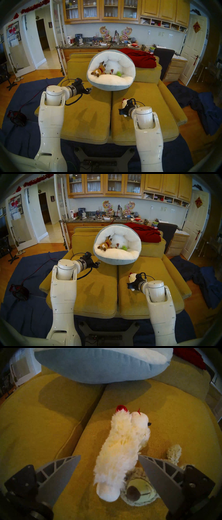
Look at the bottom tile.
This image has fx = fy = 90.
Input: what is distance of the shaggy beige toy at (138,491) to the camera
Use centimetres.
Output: 9.2 centimetres.
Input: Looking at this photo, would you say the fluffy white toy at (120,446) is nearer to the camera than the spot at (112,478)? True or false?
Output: False.
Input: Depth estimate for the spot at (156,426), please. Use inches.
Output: 8.3 inches.
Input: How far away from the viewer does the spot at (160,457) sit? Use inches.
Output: 6.5 inches.
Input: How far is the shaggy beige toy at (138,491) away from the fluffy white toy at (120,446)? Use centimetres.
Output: 6.0 centimetres.
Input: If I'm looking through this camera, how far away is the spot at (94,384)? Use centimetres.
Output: 35.2 centimetres.
